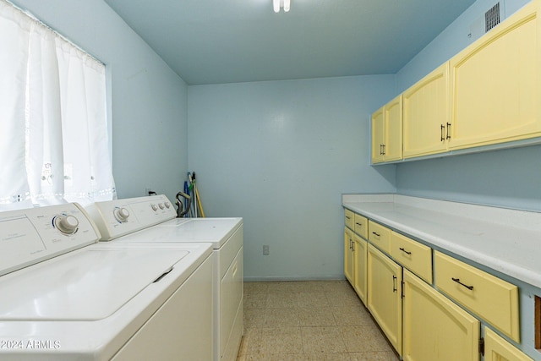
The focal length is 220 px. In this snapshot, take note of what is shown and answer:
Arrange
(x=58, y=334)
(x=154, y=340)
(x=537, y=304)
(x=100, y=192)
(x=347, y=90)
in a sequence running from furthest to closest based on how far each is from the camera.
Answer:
(x=347, y=90), (x=100, y=192), (x=537, y=304), (x=154, y=340), (x=58, y=334)

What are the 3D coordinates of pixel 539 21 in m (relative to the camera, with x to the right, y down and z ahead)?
(1.09, -0.64, 0.91)

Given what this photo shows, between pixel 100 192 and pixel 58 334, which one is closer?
pixel 58 334

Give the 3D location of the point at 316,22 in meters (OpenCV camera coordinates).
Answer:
(0.35, -1.21, 1.72)

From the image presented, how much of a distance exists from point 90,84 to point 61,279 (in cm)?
127

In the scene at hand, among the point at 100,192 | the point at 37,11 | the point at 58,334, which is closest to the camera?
the point at 58,334

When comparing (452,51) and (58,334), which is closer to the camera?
(58,334)

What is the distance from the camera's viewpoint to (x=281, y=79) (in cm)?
270

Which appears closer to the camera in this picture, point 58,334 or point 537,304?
point 58,334

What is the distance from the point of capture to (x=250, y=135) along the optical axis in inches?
108

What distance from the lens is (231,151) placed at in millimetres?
2766

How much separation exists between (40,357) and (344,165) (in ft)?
8.75

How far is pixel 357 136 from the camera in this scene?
2.66m

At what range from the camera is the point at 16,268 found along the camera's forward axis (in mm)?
726

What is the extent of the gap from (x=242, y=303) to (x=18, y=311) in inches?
55.5

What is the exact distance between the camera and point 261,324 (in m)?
1.89

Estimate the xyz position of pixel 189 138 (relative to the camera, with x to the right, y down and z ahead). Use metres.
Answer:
(-1.01, -0.53, 2.79)

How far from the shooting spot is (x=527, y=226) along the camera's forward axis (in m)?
1.21

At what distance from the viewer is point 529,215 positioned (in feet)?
3.94

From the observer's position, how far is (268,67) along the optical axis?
7.82 ft

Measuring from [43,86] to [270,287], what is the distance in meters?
2.48

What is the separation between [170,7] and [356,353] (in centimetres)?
275

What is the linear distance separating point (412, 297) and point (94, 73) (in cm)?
241
